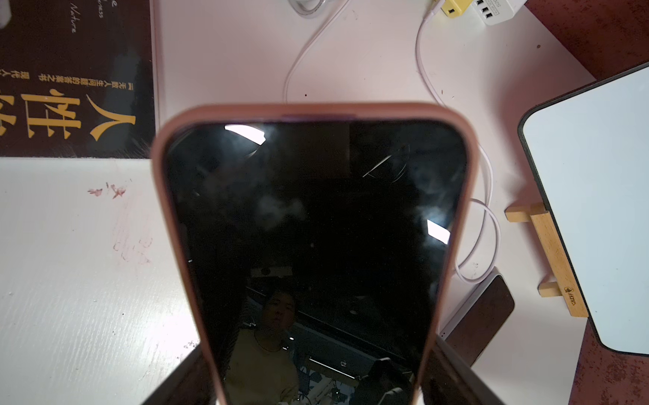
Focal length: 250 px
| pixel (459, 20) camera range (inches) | 13.6 |
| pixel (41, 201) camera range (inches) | 7.6 |
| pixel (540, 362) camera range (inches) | 18.0 |
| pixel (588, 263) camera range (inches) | 14.5 |
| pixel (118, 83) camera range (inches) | 7.8 |
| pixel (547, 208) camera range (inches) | 13.9 |
